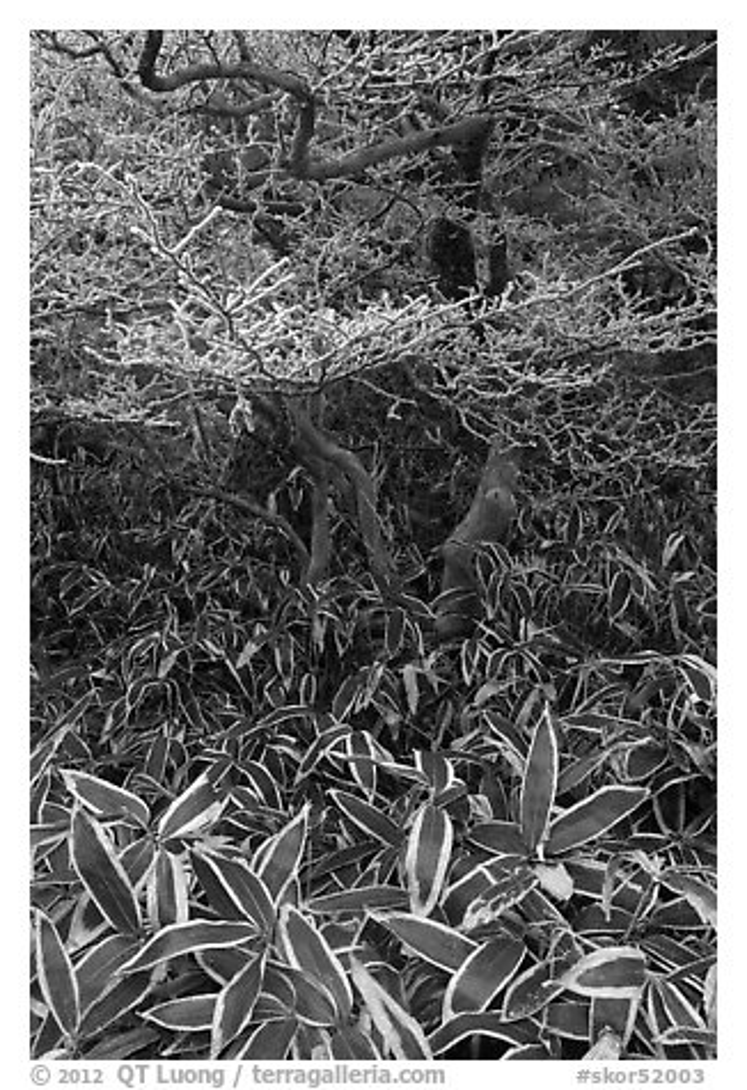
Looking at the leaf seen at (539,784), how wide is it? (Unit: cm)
Best guess: 4.2 cm.
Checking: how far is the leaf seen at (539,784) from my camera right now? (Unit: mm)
I'd say 2135 mm.
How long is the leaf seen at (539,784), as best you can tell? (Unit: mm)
I'd put the leaf seen at (539,784) at 180 mm.
